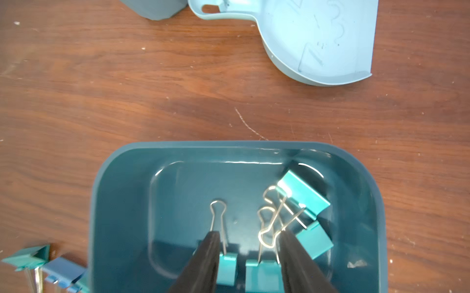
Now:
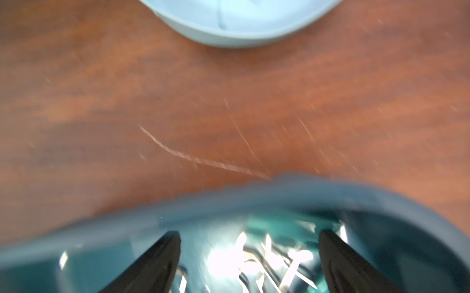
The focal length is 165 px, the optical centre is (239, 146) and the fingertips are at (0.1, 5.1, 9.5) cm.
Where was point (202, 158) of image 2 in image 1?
[265, 137]
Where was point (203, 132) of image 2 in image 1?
[270, 122]
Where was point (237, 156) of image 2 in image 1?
[285, 140]
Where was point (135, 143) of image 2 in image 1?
[229, 115]
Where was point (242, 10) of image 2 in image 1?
[312, 65]
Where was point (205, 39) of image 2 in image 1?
[289, 73]
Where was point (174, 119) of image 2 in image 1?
[256, 109]
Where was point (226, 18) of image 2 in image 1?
[303, 67]
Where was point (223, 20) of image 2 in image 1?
[301, 67]
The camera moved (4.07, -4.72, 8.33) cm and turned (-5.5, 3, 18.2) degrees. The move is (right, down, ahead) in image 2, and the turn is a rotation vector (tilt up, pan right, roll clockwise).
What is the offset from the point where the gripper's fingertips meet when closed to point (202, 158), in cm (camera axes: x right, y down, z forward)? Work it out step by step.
In image 1: (265, 137)
Lens distortion: small
Corrected for the turn = (265, 137) rotated by (5.5, -3, -18.2) degrees = (250, 115)
Shift in x = 250 - 202 = 48 px
Pixels from centre = 250 - 239 = 11 px
Depth = (focal length * move right - pixels from centre * move ahead) / shift = (165 * 4.07 - 11 * 8.33) / 48 = (671.55 - 91.63) / 48 = 579.92 / 48 = 12.1 cm
Right of the camera = (x - centre x) * depth / focal length = (202 - 239) * 12.1 / 165 = -2.7 cm
Down from the camera = (y - centre y) * depth / focal length = (158 - 146) * 12.1 / 165 = 0.9 cm
Offset = (right, down, depth) - fingertips = (-2.7, 0.9, 12.1) - (0.1, 5.1, 9.5) = (-2.8, -4.2, 2.6) cm
Between the fingers? no
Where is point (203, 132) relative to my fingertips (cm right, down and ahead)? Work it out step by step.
In image 1: (270, 122)
Lens distortion: small
Corrected for the turn = (270, 122) rotated by (5.5, -3, -18.2) degrees = (250, 99)
Shift in x = 250 - 203 = 47 px
Pixels from centre = 250 - 239 = 11 px
Depth = (focal length * move right - pixels from centre * move ahead) / shift = (165 * 4.07 - 11 * 8.33) / 47 = (671.55 - 91.63) / 47 = 579.92 / 47 = 12.3 cm
Right of the camera = (x - centre x) * depth / focal length = (203 - 239) * 12.3 / 165 = -2.7 cm
Down from the camera = (y - centre y) * depth / focal length = (132 - 146) * 12.3 / 165 = -1.0 cm
Offset = (right, down, depth) - fingertips = (-2.7, -1.0, 12.3) - (0.1, 5.1, 9.5) = (-2.8, -6.1, 2.8) cm
Between the fingers? no
